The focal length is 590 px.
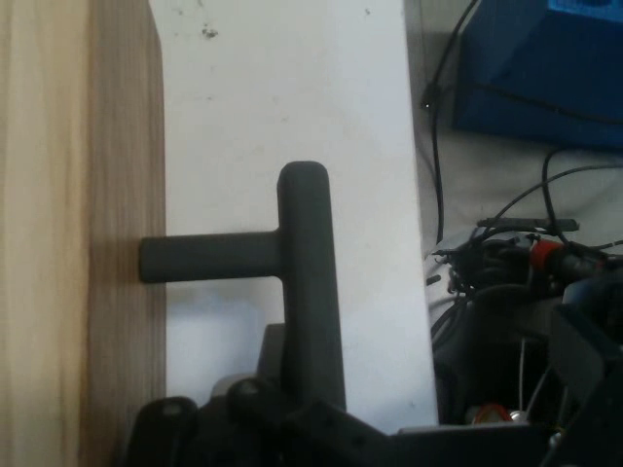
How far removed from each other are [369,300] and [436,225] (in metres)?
0.602

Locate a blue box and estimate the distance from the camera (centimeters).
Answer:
(544, 67), 69.6 centimeters

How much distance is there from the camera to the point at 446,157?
0.845m

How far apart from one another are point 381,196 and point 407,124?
0.035 metres

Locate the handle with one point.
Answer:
[309, 283]

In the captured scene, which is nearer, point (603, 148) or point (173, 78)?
point (173, 78)

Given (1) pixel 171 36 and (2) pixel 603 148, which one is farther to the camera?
(2) pixel 603 148

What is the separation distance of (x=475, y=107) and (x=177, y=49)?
0.616 metres

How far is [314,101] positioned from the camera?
0.842ft

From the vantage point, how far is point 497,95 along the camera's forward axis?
30.13 inches

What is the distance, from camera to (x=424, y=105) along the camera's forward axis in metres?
0.862

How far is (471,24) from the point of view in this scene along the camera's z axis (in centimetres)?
85.2

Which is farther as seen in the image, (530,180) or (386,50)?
(530,180)

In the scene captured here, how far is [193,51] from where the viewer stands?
256 millimetres

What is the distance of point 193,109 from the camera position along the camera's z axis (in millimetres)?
251

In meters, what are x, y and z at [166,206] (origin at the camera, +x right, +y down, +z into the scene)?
(-0.059, -0.011, 0.241)

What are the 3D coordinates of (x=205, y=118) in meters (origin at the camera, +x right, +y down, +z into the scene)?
(-0.045, -0.049, 0.251)

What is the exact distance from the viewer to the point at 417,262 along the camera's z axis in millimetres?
246

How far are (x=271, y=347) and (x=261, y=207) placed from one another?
0.095m
